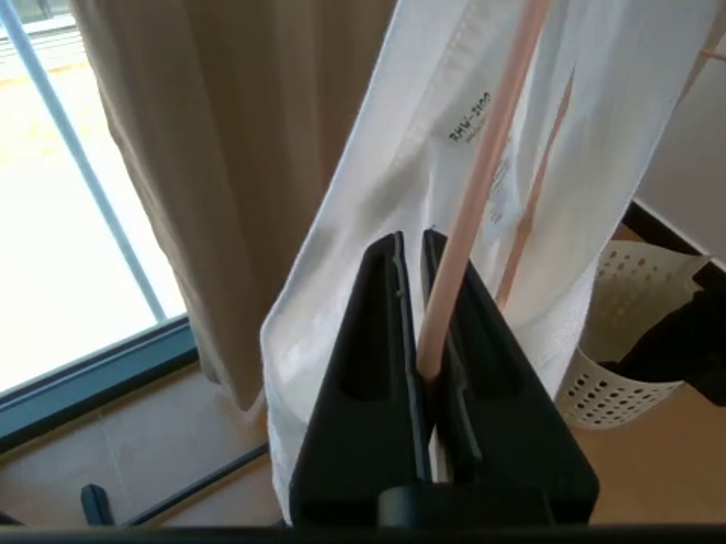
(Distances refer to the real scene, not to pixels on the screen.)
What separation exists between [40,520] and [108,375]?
1.058 ft

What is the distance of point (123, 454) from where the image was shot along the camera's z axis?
113.1 centimetres

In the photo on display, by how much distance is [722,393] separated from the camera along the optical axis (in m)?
0.924

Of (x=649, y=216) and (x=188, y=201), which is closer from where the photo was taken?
(x=188, y=201)

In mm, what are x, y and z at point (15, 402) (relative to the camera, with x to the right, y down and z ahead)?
(-807, 305, 1153)

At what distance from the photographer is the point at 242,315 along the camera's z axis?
3.107 feet

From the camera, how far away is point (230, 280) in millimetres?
864

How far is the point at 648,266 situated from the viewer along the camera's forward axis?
119.4 cm

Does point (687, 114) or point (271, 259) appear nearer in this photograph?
point (271, 259)

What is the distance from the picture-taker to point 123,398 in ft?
4.012

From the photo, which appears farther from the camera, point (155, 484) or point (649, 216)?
point (649, 216)

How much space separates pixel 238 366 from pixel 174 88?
1.949ft

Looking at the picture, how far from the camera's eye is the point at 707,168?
1.344 metres

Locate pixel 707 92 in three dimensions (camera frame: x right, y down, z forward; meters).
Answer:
(0.911, -0.476, 1.268)

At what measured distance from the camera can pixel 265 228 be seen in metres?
0.829

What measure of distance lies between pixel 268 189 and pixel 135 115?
235mm

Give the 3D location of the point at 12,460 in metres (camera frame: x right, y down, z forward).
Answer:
(-0.794, 0.428, 1.124)

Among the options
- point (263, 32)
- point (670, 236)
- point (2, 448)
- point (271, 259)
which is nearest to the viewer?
point (263, 32)

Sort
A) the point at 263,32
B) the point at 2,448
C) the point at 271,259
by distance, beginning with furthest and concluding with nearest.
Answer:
the point at 2,448
the point at 271,259
the point at 263,32

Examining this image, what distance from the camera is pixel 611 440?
1184mm

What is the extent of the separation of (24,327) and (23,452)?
0.322 meters

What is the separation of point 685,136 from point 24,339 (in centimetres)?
175.1

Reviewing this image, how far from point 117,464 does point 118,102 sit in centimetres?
88.4
